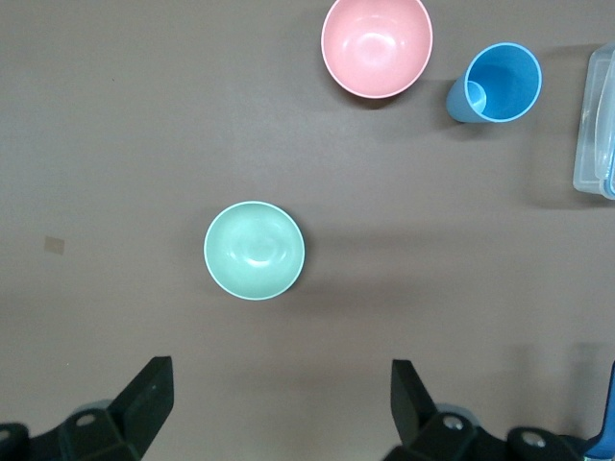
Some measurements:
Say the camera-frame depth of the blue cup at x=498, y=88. Somewhere near 18.5 inches.
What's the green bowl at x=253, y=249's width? Maybe 5.4 inches.
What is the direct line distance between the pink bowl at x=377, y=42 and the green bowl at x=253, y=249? I'd say 12.9 inches.
